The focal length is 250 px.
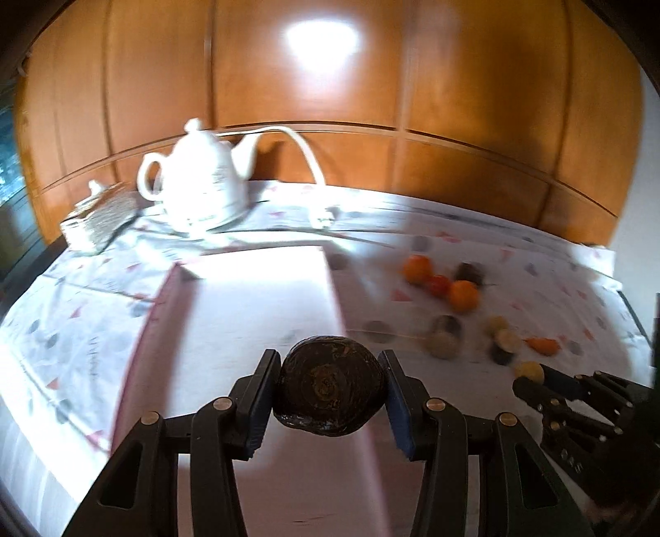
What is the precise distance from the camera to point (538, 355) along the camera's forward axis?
0.221 metres

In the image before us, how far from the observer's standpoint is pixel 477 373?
0.208 m

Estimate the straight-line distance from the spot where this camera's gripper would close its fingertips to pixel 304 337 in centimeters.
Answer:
10.4

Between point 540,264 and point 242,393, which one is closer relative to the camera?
point 242,393

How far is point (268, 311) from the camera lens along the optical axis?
25.5cm

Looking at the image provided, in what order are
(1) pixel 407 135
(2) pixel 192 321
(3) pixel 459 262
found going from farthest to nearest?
(1) pixel 407 135 → (3) pixel 459 262 → (2) pixel 192 321

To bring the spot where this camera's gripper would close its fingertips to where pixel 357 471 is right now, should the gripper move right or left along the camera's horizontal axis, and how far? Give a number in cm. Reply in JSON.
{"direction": "right", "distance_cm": 2.0}

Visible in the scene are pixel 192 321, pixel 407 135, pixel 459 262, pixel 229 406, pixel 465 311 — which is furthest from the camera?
pixel 407 135

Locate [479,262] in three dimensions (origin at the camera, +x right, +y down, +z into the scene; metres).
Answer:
(0.239, -0.041, 0.348)

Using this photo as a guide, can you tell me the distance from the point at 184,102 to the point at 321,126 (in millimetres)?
319

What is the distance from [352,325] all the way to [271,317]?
81mm

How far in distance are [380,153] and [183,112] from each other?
44.0 centimetres

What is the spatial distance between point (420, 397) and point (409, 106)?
480 millimetres

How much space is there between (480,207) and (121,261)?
2.342 feet

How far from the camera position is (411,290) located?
0.294 metres

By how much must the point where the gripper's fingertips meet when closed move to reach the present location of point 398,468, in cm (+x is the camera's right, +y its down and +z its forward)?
(5.1, 9.3, 1.3)

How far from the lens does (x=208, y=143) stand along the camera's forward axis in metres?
0.319

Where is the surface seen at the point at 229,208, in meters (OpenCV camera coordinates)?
(-0.162, -0.132, 0.383)

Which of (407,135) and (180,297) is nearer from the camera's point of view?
(180,297)

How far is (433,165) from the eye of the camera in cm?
42.8

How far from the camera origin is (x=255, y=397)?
0.267 feet

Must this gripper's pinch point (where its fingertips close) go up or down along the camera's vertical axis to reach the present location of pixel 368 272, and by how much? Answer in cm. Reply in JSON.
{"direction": "up", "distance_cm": 5.5}

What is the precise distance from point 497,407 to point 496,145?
476 mm

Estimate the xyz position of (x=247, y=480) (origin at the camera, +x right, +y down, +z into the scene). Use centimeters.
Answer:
(-5.5, 13.1, 13.1)

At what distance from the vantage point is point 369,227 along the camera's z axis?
0.404 metres

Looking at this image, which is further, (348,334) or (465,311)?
(465,311)

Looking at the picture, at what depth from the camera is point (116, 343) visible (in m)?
0.209
